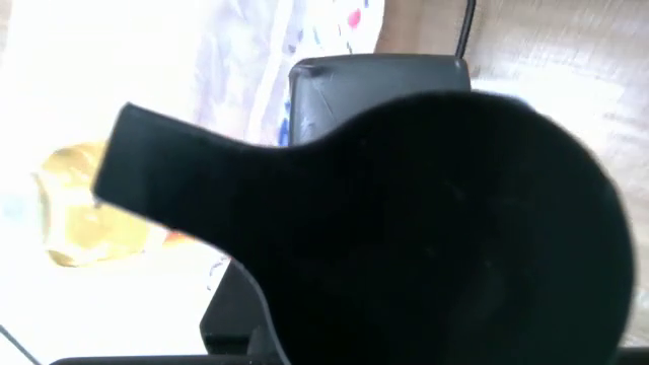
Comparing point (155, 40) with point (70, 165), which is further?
point (155, 40)

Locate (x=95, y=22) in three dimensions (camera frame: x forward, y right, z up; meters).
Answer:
(0.217, -0.151, 0.105)

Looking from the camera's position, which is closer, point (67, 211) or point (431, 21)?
point (67, 211)

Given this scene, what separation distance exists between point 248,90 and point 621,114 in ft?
0.826

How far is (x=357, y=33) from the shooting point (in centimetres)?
18.9

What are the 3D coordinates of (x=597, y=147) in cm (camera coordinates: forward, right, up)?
(18.7, 15.4, 1.9)

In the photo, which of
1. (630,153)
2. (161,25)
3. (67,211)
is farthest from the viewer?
(161,25)

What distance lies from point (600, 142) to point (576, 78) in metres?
0.039

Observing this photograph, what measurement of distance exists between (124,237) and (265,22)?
205mm

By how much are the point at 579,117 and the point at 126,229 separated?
247mm

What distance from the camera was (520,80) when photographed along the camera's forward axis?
0.201 meters

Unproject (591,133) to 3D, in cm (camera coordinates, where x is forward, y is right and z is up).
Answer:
(18.8, 15.2, 2.7)

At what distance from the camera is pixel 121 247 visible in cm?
14.9

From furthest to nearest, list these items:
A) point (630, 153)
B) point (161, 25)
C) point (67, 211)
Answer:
point (161, 25) > point (630, 153) > point (67, 211)

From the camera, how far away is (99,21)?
0.714ft

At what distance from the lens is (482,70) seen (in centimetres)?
20.9

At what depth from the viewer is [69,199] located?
0.132 meters

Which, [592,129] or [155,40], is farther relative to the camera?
[155,40]

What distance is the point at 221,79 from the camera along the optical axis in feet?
0.929

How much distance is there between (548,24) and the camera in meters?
0.198

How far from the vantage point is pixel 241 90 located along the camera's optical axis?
0.284m

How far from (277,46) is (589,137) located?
8.85 inches
